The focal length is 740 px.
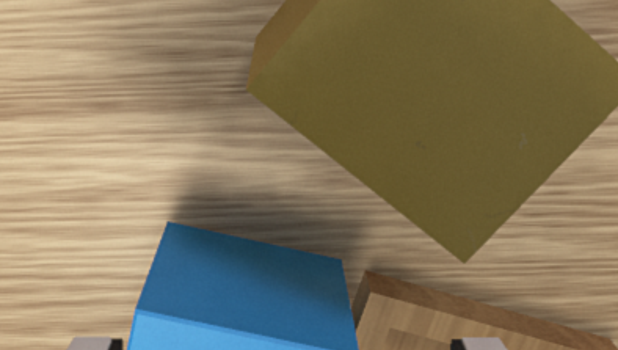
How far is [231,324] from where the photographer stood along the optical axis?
147 millimetres

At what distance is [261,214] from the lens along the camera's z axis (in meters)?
0.186

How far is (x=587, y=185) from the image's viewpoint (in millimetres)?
187

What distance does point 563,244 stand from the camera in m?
0.192

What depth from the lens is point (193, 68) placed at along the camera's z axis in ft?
0.568

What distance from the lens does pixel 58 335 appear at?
0.195 meters

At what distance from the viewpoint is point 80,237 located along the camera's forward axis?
0.610 feet

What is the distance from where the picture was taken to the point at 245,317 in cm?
15.1
